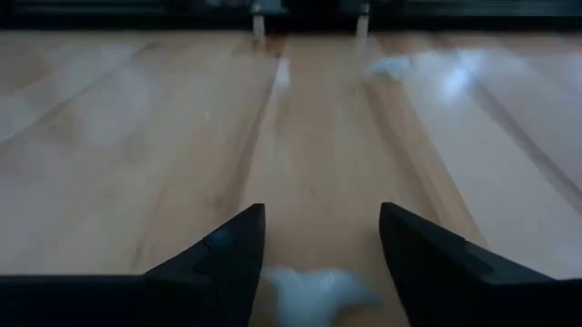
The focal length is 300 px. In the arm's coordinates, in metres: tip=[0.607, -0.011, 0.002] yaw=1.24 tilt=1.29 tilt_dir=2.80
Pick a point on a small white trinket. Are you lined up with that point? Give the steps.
Small white trinket: pixel (317, 292)
Going straight down, the gripper lands at: (322, 219)
Error right in the image ≈ -0.003 m
Error up in the image ≈ -0.029 m
Image right, in the arm's axes = (cos(yaw), sin(yaw)) = (cos(1.24), sin(1.24)) = (0.325, 0.946)
Image up, in the arm's axes = (-sin(yaw), cos(yaw)) = (-0.946, 0.325)
Move = error right × image right + error up × image up = -0.003 × (0.325, 0.946) + (-0.029) × (-0.946, 0.325) = (0.026, -0.012) m
Target = tip + move = (0.607, -0.011) + (0.026, -0.012) = (0.633, -0.023) m
Distance to move = √(0.026² + (-0.012)²) = 0.029 m
Lined up (within 0.02 m)? 0.029 ≥ 0.02, so no
